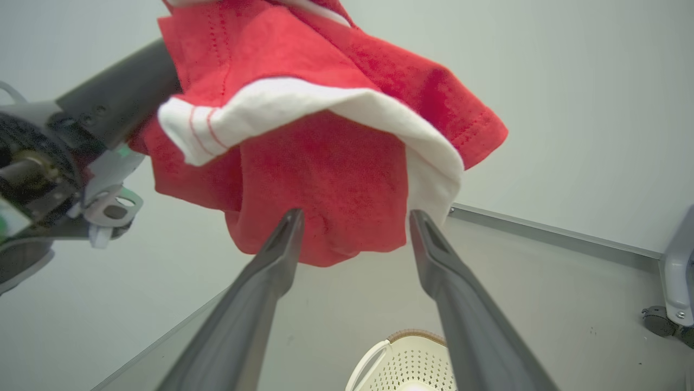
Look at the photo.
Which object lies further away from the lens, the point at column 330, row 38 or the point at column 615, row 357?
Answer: The point at column 615, row 357 is further.
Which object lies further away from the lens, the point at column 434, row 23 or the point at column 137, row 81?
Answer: The point at column 434, row 23 is further.
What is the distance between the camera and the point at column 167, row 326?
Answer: Around 64.7 centimetres.
